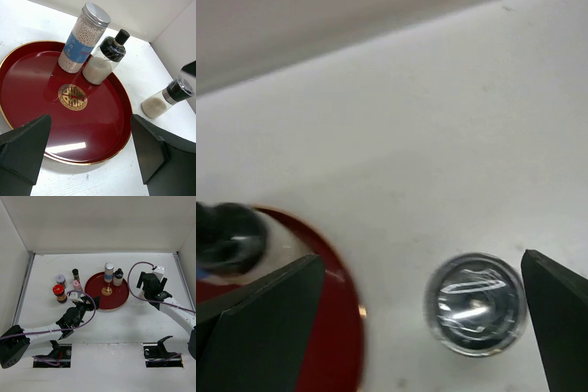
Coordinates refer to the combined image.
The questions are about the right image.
Give the horizontal offset in the image from the fingertips to the grey-capped shaker at (x=476, y=303).
Right by 31 millimeters
Compute the depth of the grey-capped shaker at (x=476, y=303) in camera coordinates.
212 millimeters
